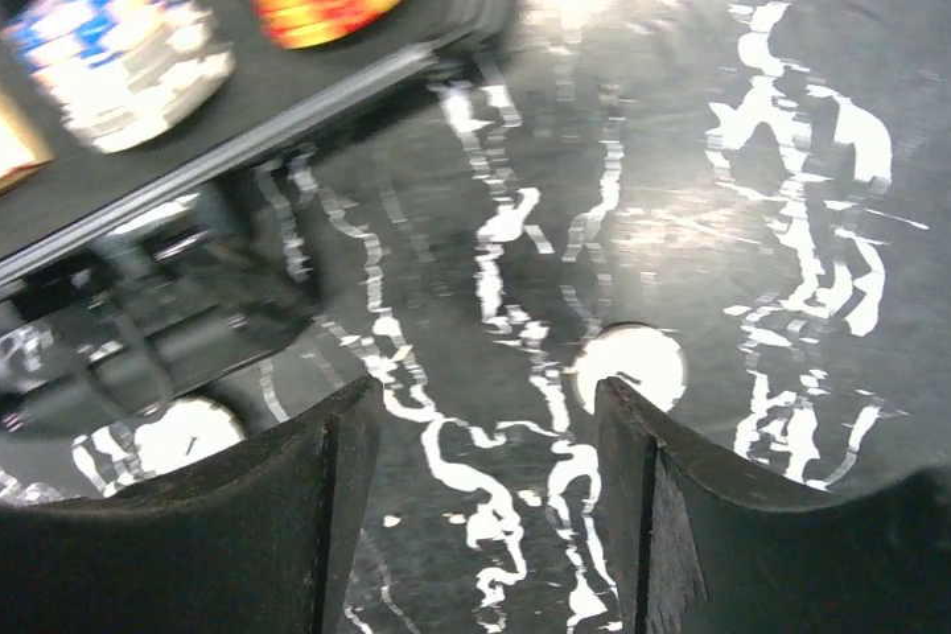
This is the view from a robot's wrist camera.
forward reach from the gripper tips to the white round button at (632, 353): 4.0cm
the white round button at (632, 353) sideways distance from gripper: 5.0cm right
